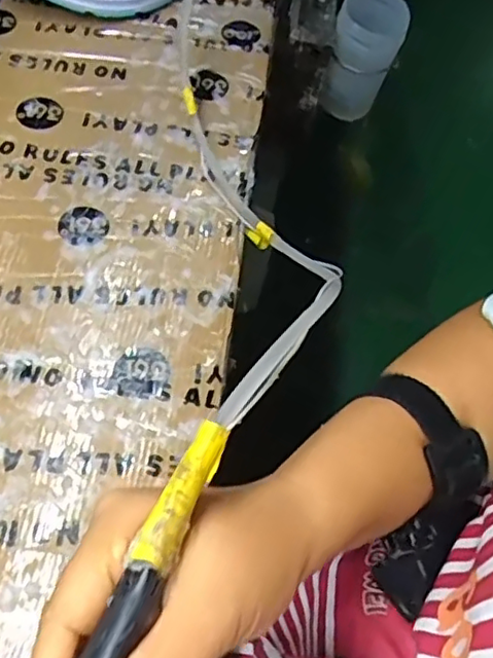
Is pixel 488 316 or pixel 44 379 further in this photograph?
pixel 44 379

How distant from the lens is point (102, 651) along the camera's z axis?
19.4 centimetres

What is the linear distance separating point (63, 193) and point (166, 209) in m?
0.074

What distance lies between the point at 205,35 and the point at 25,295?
28.9 cm

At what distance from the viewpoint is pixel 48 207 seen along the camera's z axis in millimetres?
443

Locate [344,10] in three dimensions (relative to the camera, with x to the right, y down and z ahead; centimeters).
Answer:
(10.0, -32.7, 64.5)

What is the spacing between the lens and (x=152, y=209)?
45.1 cm

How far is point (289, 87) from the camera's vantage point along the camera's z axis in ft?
2.392

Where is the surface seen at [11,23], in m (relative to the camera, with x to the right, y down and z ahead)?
(-0.195, -0.254, 0.526)

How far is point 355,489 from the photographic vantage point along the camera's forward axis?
261mm

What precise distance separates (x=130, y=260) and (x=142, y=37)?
0.228m

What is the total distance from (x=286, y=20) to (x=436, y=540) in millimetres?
536

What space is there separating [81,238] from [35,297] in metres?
0.054

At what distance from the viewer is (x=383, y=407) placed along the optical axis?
295mm

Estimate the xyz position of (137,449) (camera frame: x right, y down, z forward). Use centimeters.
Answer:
(-6.4, 7.1, 37.1)

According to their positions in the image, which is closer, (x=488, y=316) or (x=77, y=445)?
(x=488, y=316)

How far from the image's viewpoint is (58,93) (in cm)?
49.5

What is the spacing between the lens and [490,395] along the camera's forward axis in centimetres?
31.0

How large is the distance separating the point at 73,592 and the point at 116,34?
0.473 meters

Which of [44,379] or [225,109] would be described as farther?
[225,109]

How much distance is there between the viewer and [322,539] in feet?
0.792

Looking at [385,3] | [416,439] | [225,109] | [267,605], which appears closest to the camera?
[267,605]

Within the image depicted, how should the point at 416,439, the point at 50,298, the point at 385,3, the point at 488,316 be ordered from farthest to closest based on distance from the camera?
the point at 385,3, the point at 50,298, the point at 488,316, the point at 416,439
